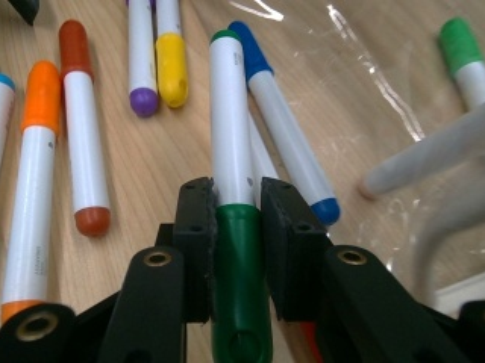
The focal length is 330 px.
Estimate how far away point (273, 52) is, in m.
0.211
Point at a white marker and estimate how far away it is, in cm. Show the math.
Location: (143, 93)
Endpoints: (128, 58), (153, 57)
Apparent size = √((153 − 128)² + (58 − 57)²) = 25 px
True size ≈ 1.4 cm
Distance from the camera = focal length × true size ÷ apparent size = 330 × 1.4 ÷ 25 = 18.5 cm
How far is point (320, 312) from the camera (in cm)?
7.5
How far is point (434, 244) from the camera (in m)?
0.156
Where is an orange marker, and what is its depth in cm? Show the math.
Location: (87, 177)
Endpoints: (68, 129), (97, 126)
Apparent size = √((97 − 68)² + (129 − 126)²) = 29 px
True size ≈ 1.3 cm
Distance from the camera = focal length × true size ÷ apparent size = 330 × 1.3 ÷ 29 = 14.8 cm
